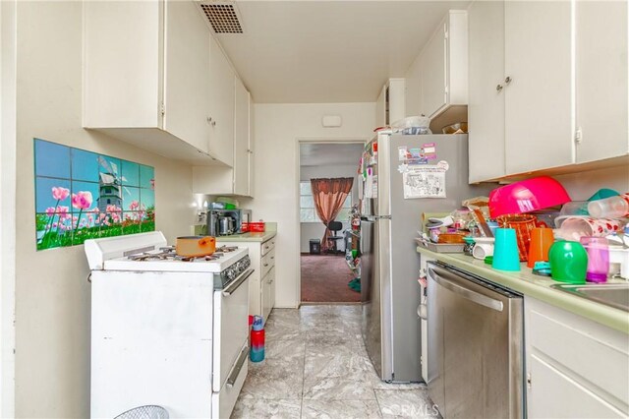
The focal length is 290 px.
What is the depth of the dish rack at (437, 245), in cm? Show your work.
Edge pixels: (416, 244), (464, 249)
Real size ≈ 25.4 cm
Size in the image = √((464 - 416)² + (249 - 244)²) = 48 px
Depth = focal length · real size / size in the image = 290 · 25.4 / 48 = 153.5 cm
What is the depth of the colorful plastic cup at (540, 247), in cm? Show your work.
Edge pixels: (536, 227), (531, 268)
Real size ≈ 15.9 cm
Size in the image = √((536 - 531)² + (268 - 227)²) = 41 px
Depth = focal length · real size / size in the image = 290 · 15.9 / 41 = 112.5 cm
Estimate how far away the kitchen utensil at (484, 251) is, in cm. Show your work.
Edge pixels: (471, 251), (493, 251)
Real size ≈ 9.8 cm
Size in the image = 493 - 471 = 22 px
Depth = focal length · real size / size in the image = 290 · 9.8 / 22 = 129.2 cm
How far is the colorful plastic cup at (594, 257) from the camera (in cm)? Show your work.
Edge pixels: (593, 236), (600, 283)
Real size ≈ 15.0 cm
Size in the image = √((600 - 593)² + (283 - 236)²) = 48 px
Depth = focal length · real size / size in the image = 290 · 15.0 / 48 = 90.6 cm
